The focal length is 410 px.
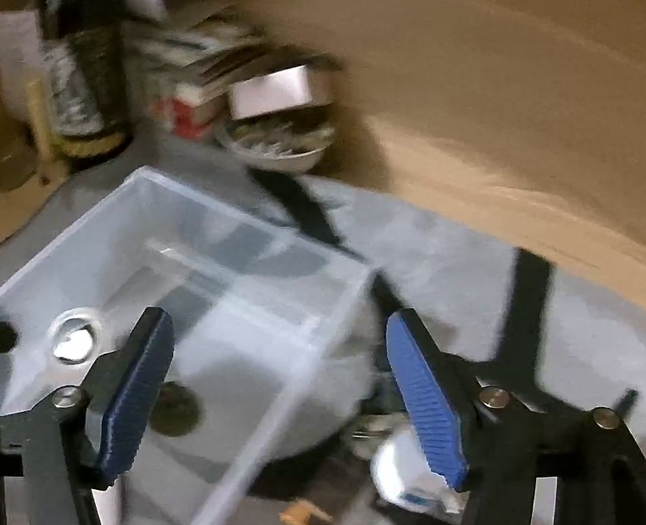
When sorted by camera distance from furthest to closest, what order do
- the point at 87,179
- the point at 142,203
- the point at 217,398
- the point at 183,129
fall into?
the point at 183,129 → the point at 87,179 → the point at 142,203 → the point at 217,398

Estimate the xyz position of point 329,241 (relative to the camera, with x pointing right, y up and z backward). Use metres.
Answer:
(0.005, 0.017, -0.334)

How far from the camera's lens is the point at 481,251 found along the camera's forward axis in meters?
0.347

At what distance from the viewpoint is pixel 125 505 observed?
17.6cm

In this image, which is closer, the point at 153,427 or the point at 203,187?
the point at 153,427

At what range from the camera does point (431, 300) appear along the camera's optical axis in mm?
308

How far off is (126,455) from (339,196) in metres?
0.311

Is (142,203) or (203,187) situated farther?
(203,187)

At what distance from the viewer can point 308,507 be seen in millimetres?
189

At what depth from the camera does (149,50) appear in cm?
29.2

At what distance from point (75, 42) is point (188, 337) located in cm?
23.7

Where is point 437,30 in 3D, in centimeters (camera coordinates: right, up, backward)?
(10.7, 19.9, -30.7)

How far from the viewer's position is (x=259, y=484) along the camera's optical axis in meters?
0.202

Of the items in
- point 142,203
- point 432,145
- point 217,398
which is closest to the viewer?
point 217,398

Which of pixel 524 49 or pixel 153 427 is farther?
pixel 524 49

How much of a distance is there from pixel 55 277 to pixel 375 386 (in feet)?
0.685

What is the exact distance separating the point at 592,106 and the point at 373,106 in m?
0.216

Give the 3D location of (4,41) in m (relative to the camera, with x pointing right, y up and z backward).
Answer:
(-0.341, 0.232, -0.293)

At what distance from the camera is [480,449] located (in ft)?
0.227

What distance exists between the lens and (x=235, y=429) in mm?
221

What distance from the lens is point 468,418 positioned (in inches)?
2.95

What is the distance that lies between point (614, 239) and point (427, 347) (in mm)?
377

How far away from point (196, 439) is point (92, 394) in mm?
159
